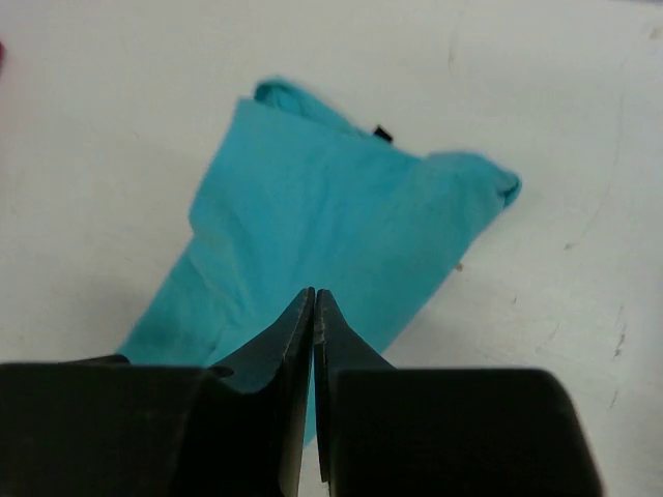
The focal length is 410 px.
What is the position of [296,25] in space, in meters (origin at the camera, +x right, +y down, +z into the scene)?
(-0.030, -0.199, 0.350)

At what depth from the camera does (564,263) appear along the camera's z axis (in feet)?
0.89

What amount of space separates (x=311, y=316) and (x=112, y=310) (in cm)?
32.4

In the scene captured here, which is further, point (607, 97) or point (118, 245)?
point (118, 245)

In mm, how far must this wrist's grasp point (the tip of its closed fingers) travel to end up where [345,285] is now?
158

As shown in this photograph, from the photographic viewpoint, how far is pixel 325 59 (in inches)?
13.34

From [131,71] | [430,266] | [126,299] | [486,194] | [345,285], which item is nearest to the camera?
[486,194]

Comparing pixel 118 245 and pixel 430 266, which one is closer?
pixel 430 266

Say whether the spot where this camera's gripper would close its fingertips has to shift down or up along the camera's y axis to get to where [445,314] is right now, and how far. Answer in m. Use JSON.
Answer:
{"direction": "down", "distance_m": 0.026}

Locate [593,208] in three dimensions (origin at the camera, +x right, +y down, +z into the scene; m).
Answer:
(0.176, -0.031, 0.271)

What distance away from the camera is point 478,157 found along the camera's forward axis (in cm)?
25.8

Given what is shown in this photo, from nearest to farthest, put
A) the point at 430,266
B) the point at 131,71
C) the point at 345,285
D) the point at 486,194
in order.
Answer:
1. the point at 486,194
2. the point at 430,266
3. the point at 345,285
4. the point at 131,71

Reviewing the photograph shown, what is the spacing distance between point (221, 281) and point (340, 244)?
102 mm

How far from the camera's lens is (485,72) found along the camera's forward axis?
0.984 ft

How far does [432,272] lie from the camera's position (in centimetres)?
28.5

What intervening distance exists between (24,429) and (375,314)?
0.888 feet

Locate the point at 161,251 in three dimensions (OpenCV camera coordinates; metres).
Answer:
(-0.154, -0.003, 0.366)

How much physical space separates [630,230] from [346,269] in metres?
0.19

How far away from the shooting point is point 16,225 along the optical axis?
16.61 inches

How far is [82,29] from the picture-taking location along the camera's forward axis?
1.395ft

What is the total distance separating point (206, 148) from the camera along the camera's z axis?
1.193ft

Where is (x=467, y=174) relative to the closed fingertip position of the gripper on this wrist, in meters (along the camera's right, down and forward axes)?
(0.092, -0.067, 0.105)

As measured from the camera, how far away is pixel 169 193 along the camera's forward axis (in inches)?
14.58

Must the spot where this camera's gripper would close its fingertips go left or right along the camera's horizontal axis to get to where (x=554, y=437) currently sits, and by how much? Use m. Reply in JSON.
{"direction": "right", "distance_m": 0.024}

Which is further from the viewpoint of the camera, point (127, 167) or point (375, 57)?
point (127, 167)

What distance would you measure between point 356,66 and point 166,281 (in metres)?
0.24

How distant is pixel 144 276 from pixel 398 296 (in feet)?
0.76
